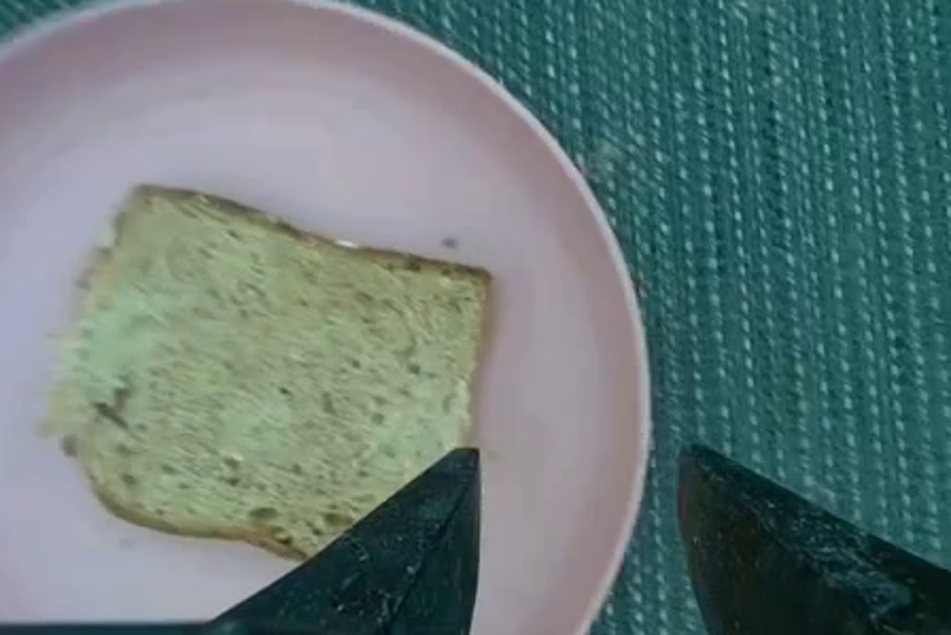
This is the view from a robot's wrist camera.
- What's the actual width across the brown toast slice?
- 11.2cm
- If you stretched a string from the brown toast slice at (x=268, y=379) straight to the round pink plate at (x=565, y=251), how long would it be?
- 8.7cm
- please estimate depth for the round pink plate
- 18.2cm
